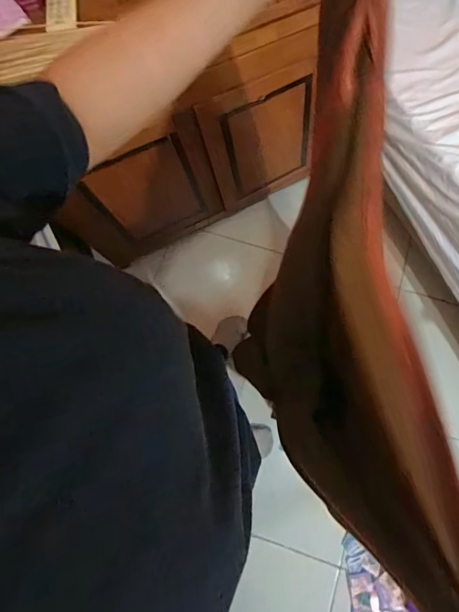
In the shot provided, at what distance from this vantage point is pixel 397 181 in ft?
3.051

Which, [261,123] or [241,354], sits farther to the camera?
[241,354]

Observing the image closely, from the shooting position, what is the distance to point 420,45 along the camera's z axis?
885mm

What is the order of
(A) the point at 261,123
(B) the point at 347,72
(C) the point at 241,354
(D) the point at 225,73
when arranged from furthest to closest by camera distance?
(C) the point at 241,354, (A) the point at 261,123, (D) the point at 225,73, (B) the point at 347,72

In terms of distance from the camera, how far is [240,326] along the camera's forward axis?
1.302 metres

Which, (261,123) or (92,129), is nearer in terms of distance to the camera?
(92,129)

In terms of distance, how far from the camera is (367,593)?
110.4 cm

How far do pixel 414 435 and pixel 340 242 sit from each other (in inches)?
9.91

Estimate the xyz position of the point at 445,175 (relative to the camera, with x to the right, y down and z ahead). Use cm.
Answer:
(50.2, -30.4, 82.3)

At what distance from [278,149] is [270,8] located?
45.0 centimetres

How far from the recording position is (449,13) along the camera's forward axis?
89.4 cm

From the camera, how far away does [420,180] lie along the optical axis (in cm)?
87.6

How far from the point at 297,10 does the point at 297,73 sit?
15.3 cm

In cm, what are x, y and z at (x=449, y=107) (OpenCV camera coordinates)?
(53.8, -48.5, 84.2)

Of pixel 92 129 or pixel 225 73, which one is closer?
pixel 92 129

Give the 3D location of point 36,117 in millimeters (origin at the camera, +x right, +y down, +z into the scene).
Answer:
(-147, -150, 318)

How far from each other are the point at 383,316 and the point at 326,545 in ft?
2.983

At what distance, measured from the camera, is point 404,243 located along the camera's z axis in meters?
1.221

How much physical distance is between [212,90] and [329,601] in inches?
49.48

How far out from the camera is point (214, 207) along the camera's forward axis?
1.267m

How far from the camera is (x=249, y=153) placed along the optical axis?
43.43 inches

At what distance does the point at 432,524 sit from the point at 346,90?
496 mm

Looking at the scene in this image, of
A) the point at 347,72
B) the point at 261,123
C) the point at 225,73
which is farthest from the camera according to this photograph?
the point at 261,123
